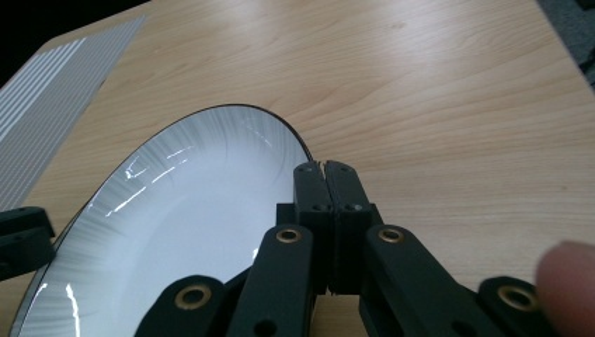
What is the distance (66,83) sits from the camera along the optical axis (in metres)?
0.469

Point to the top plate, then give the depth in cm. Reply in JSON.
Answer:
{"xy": [197, 204], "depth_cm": 18.9}

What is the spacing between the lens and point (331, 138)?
215mm

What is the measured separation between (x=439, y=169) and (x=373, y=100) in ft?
0.240

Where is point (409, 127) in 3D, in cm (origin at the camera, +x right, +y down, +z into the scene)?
(7.3, -2.8, 19.8)

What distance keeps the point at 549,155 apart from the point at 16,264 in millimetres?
286

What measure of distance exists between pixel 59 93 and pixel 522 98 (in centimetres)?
56.9

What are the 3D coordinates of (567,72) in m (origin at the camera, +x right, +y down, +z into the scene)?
(0.161, -0.058, 0.179)

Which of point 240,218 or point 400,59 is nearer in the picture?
point 240,218

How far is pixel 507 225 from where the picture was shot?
14.7 centimetres

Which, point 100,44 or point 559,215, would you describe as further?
point 100,44

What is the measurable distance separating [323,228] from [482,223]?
0.113 m

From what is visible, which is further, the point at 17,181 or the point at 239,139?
the point at 17,181

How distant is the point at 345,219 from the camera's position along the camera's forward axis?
3.02 inches

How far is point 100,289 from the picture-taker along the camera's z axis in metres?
0.174

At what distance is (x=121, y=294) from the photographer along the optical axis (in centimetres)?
17.4

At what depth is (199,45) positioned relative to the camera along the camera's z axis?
1.223 ft

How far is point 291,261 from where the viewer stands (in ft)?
0.207
